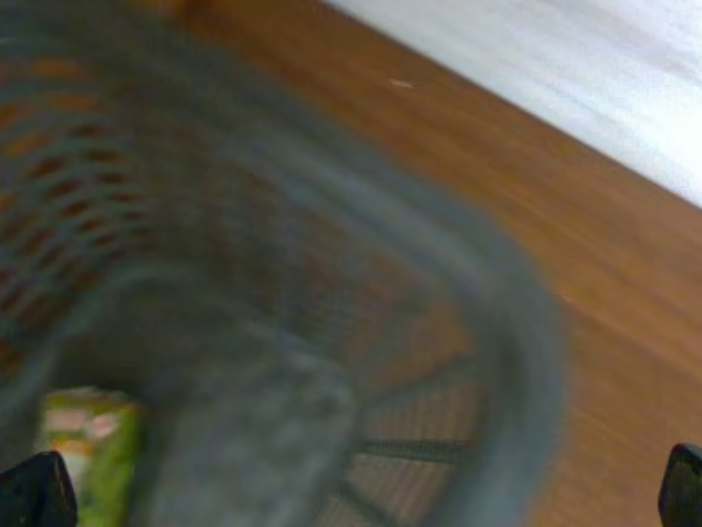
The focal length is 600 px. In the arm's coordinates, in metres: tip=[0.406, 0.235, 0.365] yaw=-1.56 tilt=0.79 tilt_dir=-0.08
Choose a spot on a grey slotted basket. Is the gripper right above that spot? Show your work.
Grey slotted basket: pixel (85, 216)
Going straight down, the gripper lands at: (321, 474)
Gap right in the image ≈ -0.156 m
Gap up in the image ≈ 0.153 m
Image right, in the arm's axes = (cos(yaw), sin(yaw)) = (cos(-1.56), sin(-1.56)) = (0.011, -1.000)
Image up, in the arm's axes = (-sin(yaw), cos(yaw)) = (1.000, 0.011)
Move = gap right × image right + gap up × image up = -0.156 × (0.011, -1.000) + 0.153 × (1.000, 0.011) = (0.151, 0.158) m
New position = tip + move = (0.406, 0.235) + (0.151, 0.158) = (0.557, 0.393) m
Distance to move = √(0.151² + 0.158²) = 0.219 m
Lined up (within 0.02 m)? 0.219 ≥ 0.02, so no
